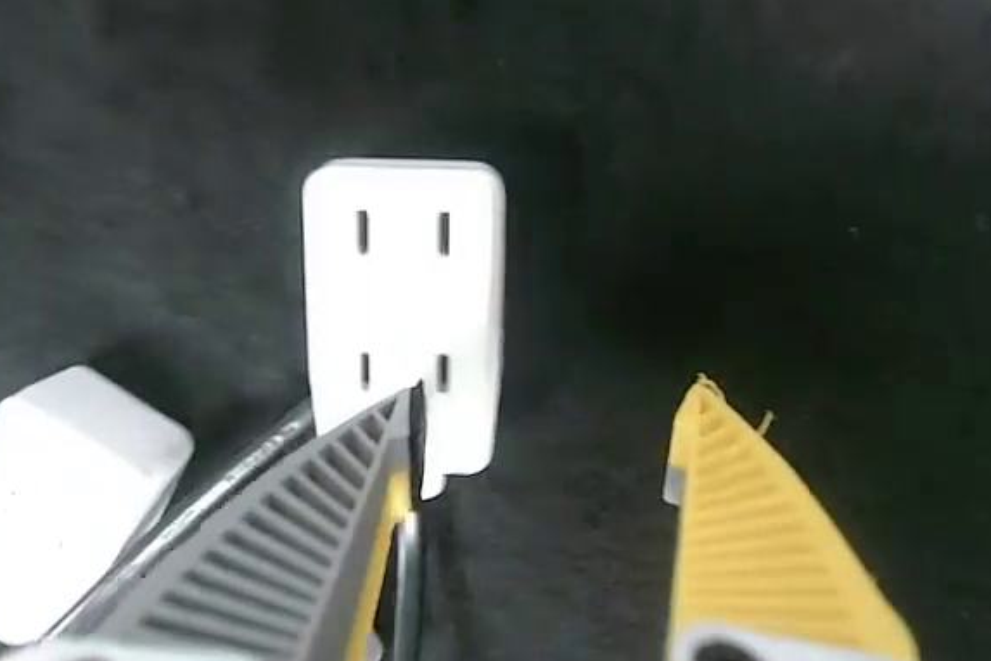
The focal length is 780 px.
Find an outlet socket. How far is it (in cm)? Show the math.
Location: (403, 301)
Endpoints: (306, 329), (502, 329)
Apparent size = 502 - 306 = 196 px
Real size ~ 3.3 cm
Depth = focal length * real size / apparent size = 780 * 3.3 / 196 = 13.1 cm
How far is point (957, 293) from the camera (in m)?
0.127
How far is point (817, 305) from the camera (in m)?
0.131
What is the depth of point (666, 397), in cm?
13.9
